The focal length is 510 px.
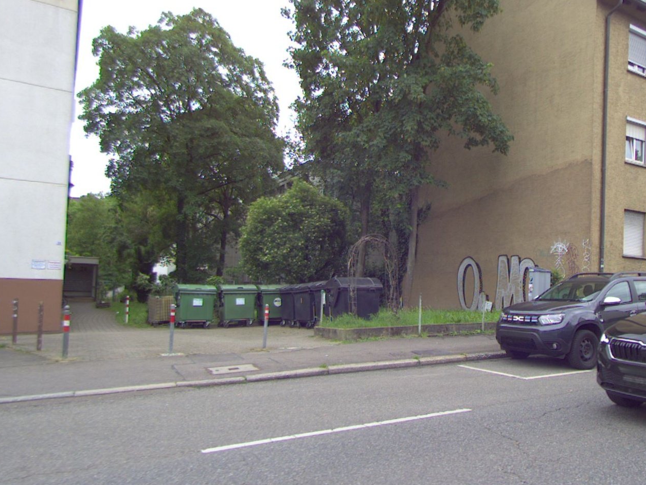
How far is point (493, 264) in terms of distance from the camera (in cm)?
1794

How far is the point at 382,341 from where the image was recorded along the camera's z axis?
10738 millimetres

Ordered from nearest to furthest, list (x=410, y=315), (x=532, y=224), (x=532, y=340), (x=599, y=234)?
(x=532, y=340) → (x=410, y=315) → (x=599, y=234) → (x=532, y=224)

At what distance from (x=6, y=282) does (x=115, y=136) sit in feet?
49.3

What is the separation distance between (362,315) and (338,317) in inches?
37.2

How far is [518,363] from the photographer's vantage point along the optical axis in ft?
28.4

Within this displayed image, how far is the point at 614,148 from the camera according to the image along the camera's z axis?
15.1 m

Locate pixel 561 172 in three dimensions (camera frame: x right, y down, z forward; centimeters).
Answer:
(755, -214, 1540)

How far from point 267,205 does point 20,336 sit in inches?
464

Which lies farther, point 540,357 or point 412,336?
point 412,336

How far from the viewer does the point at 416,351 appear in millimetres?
9485

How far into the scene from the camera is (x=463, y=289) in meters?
19.4

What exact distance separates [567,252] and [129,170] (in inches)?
877

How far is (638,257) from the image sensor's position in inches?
610

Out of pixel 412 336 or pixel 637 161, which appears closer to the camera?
pixel 412 336

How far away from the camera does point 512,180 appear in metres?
17.3

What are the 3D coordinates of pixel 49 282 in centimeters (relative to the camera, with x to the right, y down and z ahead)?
(-800, 115, 1585)

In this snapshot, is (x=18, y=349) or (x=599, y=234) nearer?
(x=18, y=349)

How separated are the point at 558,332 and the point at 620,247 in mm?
9024

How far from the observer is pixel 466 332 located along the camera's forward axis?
11.9 meters

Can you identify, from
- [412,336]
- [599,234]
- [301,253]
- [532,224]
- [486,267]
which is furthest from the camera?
[301,253]

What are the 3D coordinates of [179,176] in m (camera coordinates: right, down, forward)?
(-7.86, -3.49, 29.26)

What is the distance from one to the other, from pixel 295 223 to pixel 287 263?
2987 millimetres
